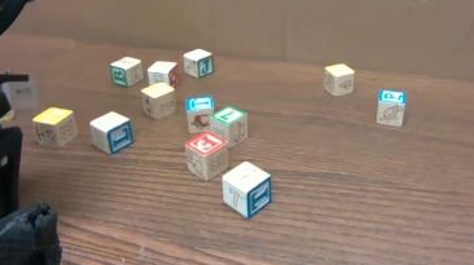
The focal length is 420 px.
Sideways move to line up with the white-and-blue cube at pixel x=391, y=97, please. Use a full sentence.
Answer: Measured sideways from the fingers, the position of the white-and-blue cube at pixel x=391, y=97 is 12.9 cm to the right.
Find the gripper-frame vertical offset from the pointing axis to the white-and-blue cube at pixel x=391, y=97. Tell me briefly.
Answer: The gripper should go 15.7 cm down.
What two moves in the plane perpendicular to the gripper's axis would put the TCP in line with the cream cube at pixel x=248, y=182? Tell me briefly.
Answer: It's 2.6 cm to the left and 15.9 cm down.
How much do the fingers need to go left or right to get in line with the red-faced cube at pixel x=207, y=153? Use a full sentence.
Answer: Lining my fingers up with the red-faced cube at pixel x=207, y=153 takes a sideways move of 6.6 cm to the left.
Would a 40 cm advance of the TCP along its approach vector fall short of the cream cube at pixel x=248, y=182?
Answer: No.
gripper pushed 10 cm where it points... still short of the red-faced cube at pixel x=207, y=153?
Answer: Yes.
